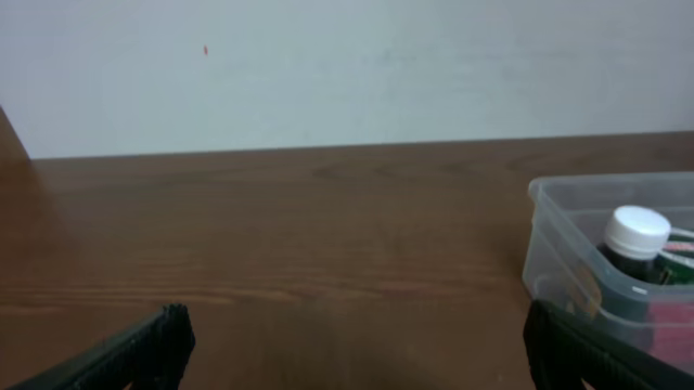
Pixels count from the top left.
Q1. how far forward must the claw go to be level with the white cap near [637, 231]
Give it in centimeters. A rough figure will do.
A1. ~11 cm

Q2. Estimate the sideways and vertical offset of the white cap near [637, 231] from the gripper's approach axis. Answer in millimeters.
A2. 172 mm right and 39 mm down

